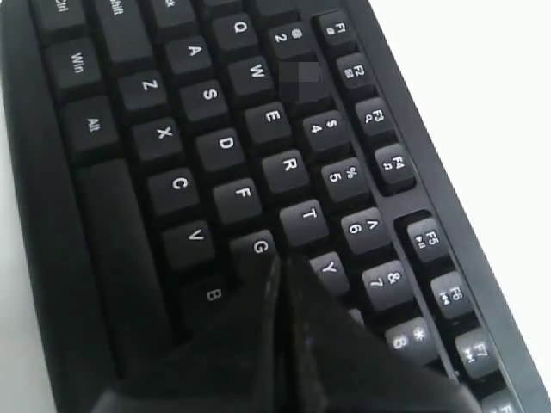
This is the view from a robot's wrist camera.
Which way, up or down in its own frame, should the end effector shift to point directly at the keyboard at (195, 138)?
up
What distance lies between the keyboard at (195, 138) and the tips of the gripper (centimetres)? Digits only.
6.5
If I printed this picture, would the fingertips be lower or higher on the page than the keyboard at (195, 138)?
lower
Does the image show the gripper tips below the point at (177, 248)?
yes
